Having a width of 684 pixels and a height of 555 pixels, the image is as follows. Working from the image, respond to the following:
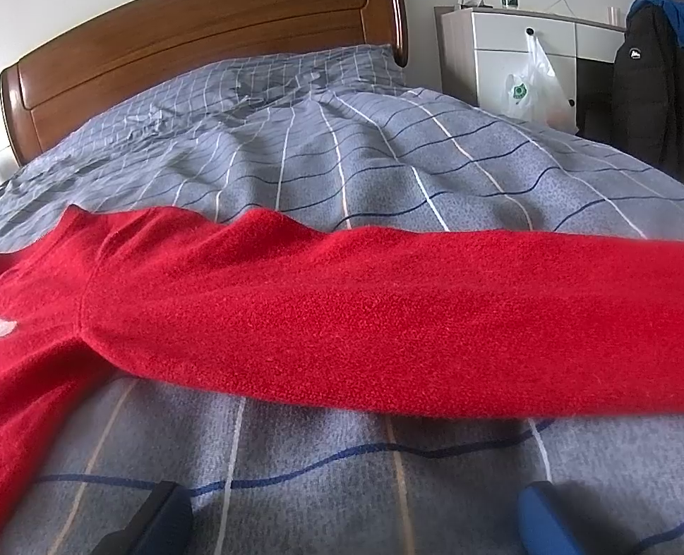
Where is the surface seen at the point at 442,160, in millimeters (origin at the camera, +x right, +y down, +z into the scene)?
(65, -80, 279)

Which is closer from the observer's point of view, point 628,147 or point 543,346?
point 543,346

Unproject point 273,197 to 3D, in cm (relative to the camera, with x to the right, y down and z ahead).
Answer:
(-4.3, -5.3, 27.6)

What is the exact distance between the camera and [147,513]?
0.08m

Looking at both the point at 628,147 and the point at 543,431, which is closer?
the point at 543,431

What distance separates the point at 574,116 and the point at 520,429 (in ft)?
5.16

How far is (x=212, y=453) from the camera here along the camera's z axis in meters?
0.10

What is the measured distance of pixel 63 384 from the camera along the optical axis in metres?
0.13

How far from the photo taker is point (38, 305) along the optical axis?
196 millimetres

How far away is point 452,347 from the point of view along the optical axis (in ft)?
0.36

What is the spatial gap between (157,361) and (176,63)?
1689mm

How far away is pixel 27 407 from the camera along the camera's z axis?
0.398 ft

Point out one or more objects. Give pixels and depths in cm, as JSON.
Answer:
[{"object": "dark jacket", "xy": [665, 87], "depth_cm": 108.9}, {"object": "wooden headboard", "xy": [206, 38], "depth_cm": 143.8}, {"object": "plastic bag", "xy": [531, 80], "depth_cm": 126.1}]

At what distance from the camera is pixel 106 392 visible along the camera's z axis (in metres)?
0.13

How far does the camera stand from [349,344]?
116 mm

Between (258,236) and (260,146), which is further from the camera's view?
(260,146)

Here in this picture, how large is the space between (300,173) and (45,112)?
1.86 metres

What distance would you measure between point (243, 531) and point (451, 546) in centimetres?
4.6
